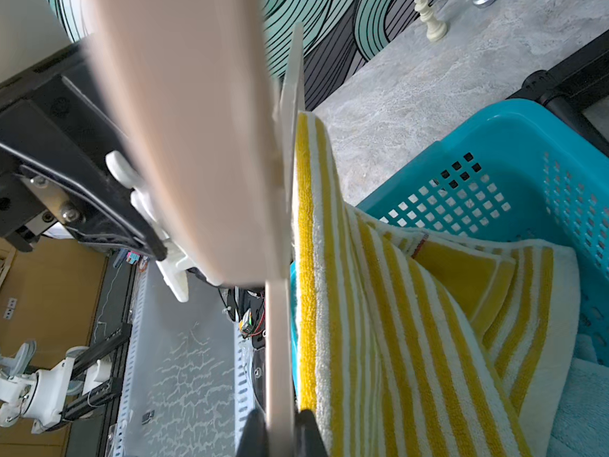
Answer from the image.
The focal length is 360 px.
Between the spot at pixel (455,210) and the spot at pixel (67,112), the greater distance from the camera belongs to the spot at pixel (455,210).
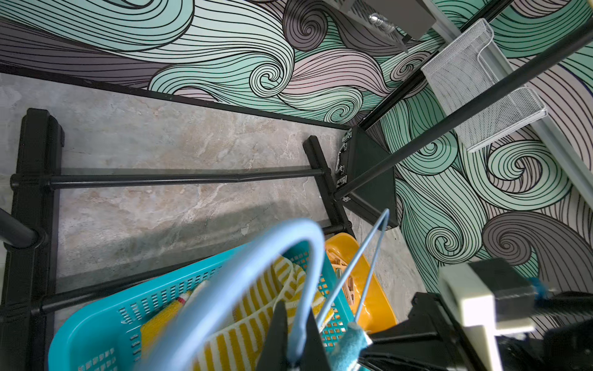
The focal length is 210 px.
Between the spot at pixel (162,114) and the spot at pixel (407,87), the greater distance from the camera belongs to the spot at pixel (407,87).
